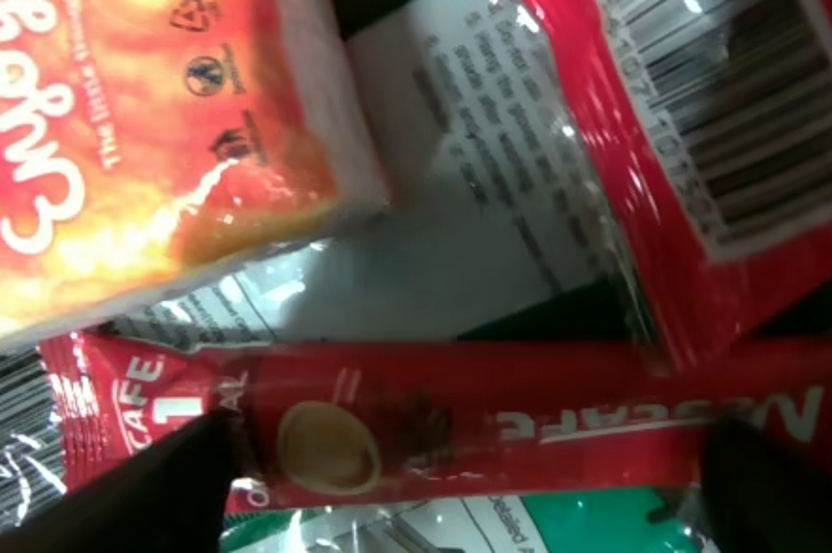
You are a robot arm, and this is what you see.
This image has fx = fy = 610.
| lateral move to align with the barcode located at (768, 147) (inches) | right 1.4 |
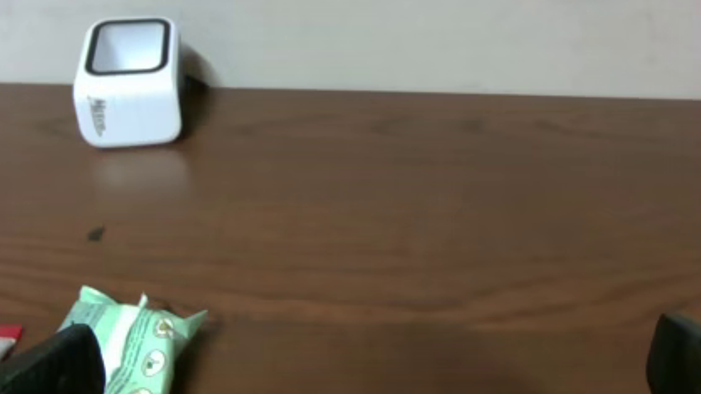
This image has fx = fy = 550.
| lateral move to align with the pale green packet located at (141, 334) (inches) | left 4.3 |
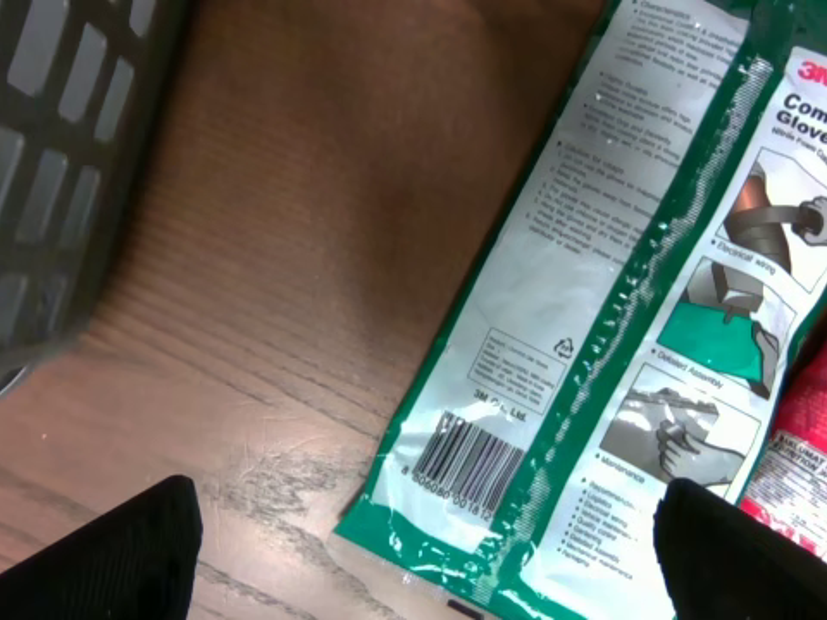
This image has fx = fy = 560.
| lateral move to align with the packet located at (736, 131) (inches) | right 4.8 |
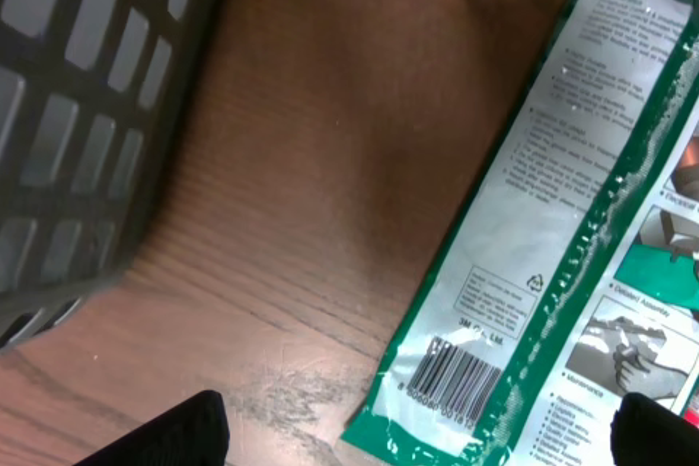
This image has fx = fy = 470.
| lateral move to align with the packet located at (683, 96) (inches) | right 4.8 |
